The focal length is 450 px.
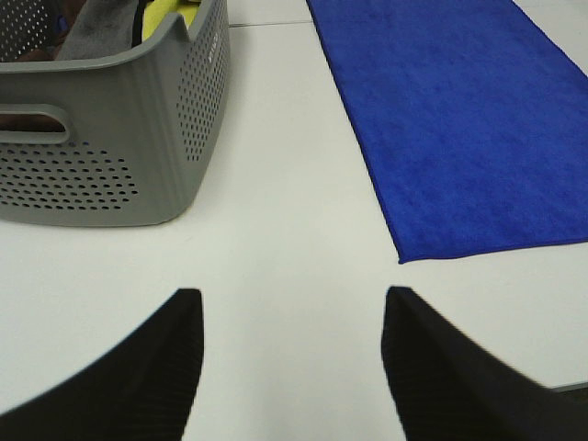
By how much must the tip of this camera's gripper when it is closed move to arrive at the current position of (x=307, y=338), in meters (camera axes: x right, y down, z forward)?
(0.013, 0.083, 0.257)

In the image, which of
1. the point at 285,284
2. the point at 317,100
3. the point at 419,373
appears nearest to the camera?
the point at 419,373

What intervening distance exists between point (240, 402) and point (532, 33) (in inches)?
25.47

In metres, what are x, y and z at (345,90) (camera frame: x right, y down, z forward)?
(0.069, -0.142, 0.587)

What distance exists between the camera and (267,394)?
0.349 meters

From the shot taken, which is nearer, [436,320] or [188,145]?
[436,320]

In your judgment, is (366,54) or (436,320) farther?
(366,54)

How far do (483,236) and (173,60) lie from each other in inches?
12.82

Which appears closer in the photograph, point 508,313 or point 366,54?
point 508,313

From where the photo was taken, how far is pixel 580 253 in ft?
1.417

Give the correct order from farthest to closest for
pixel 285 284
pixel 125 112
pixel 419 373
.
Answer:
1. pixel 285 284
2. pixel 125 112
3. pixel 419 373

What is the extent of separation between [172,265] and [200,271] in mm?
28

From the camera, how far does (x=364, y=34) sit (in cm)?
67.1

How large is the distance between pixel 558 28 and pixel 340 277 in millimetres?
556

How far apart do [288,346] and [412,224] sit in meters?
0.174

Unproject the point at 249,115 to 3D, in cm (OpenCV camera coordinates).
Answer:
(-5.3, -10.6, 56.2)

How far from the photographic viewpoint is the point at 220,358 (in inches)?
14.45

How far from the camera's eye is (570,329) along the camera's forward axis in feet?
1.256

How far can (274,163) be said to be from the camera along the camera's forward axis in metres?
0.509

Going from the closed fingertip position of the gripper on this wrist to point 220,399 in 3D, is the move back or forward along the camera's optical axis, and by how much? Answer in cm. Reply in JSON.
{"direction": "forward", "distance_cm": 22.7}

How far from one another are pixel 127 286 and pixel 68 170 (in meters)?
0.113

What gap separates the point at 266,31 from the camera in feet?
2.256

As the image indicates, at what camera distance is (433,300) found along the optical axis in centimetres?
40.0

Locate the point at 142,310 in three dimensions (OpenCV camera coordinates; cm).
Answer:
(-12.9, 9.5, 39.5)

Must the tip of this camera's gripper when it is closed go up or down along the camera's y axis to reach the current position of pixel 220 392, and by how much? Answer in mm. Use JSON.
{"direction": "down", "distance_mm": 116}

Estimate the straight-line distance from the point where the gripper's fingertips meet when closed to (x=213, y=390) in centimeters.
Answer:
26.4

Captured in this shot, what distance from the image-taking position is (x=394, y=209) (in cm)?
46.3
